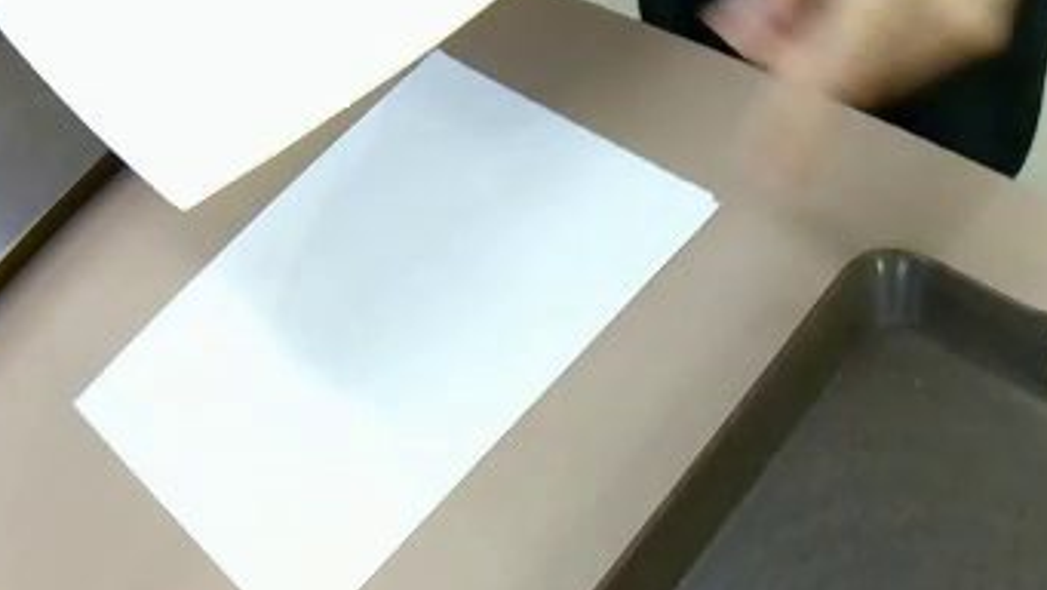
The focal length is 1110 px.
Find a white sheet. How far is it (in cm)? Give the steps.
Position in the image: (299, 407)
Edge pixels: (187, 526), (571, 123)
Size in pixels = √((571 - 187)² + (526 - 123)²) = 557 px
Physical size ≈ 29.2 cm
Distance from the camera = focal length × physical size / size in pixels = 1110 × 29.2 / 557 = 58.2 cm
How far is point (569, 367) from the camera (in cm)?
51.8
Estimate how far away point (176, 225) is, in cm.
60.7
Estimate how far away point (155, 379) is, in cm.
55.3
